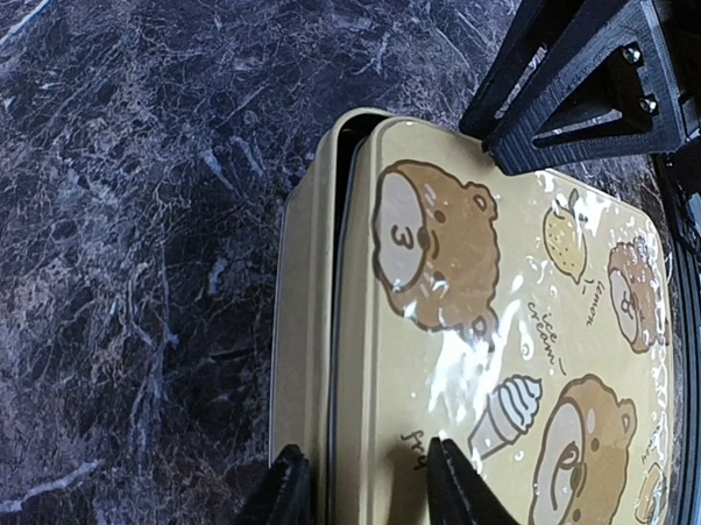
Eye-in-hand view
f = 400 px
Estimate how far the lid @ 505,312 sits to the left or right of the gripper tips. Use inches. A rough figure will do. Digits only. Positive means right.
2
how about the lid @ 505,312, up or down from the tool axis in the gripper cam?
up
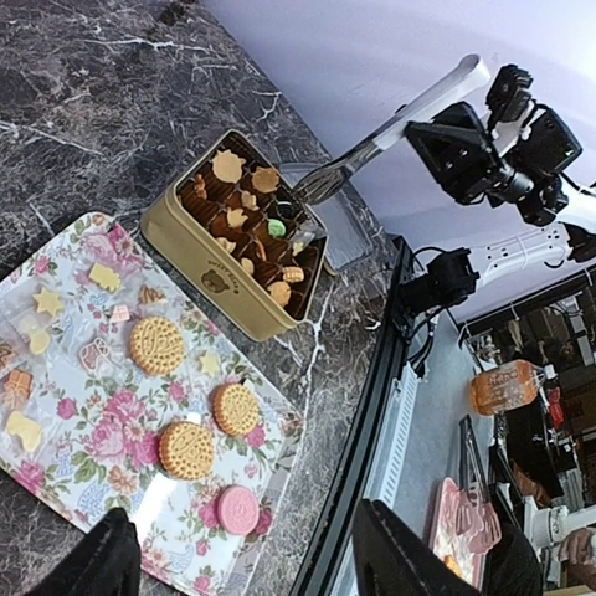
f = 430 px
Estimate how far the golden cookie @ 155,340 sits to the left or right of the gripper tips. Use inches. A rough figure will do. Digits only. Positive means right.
-3
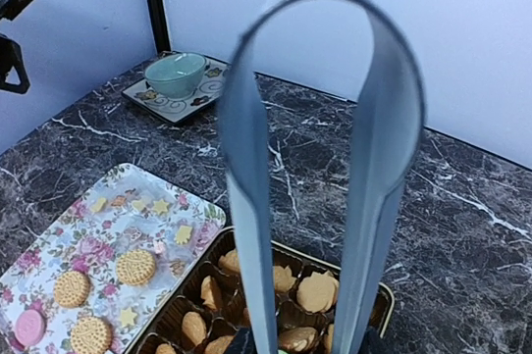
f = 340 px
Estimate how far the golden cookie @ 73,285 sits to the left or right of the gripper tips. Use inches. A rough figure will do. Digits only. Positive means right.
-10
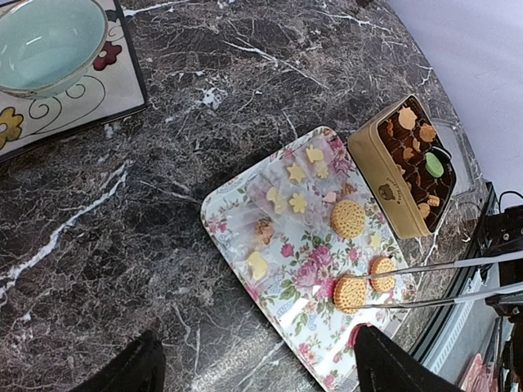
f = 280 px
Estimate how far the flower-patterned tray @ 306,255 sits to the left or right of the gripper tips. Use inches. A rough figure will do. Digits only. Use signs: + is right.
2
